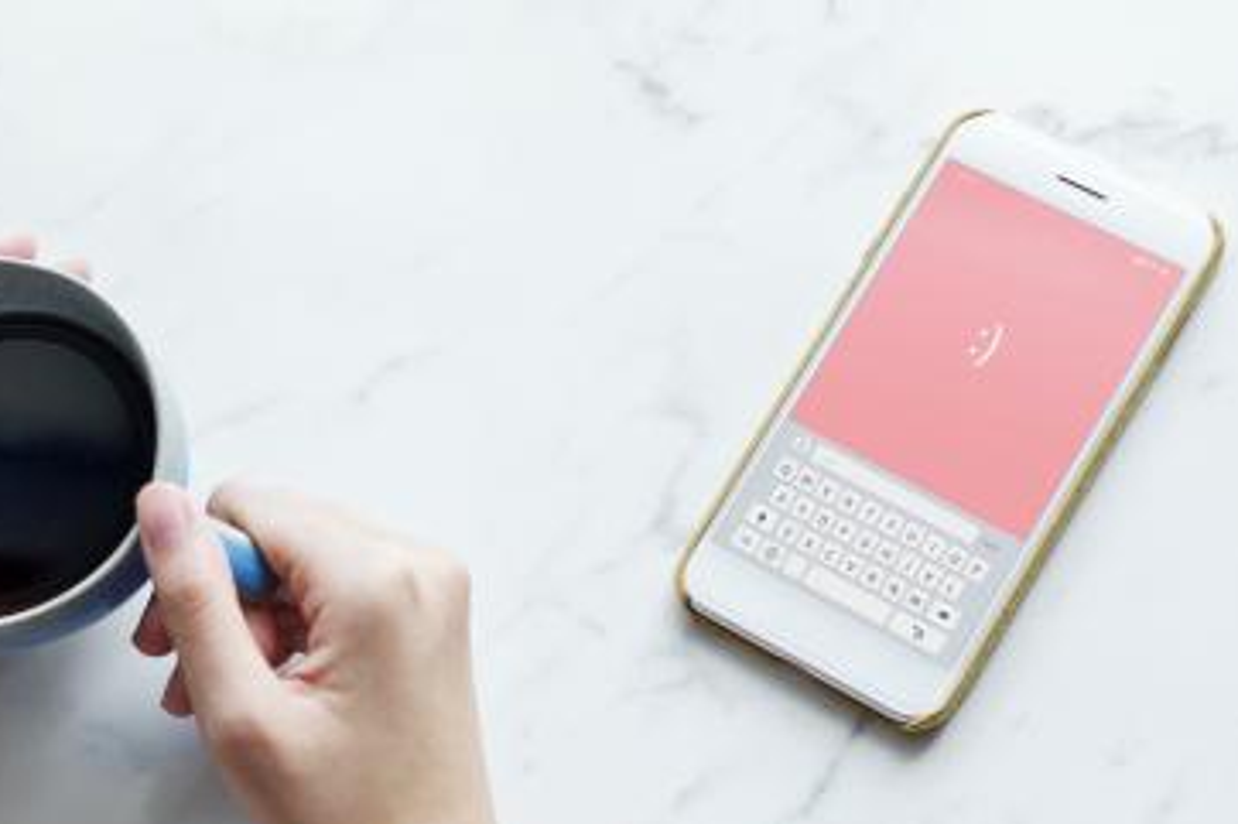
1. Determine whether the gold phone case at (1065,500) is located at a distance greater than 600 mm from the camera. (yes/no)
yes
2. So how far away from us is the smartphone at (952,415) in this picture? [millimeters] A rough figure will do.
771
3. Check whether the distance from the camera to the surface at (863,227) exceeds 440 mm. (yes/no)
yes
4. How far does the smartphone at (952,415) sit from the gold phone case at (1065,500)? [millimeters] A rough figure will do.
34
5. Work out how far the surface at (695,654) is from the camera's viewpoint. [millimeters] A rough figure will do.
769
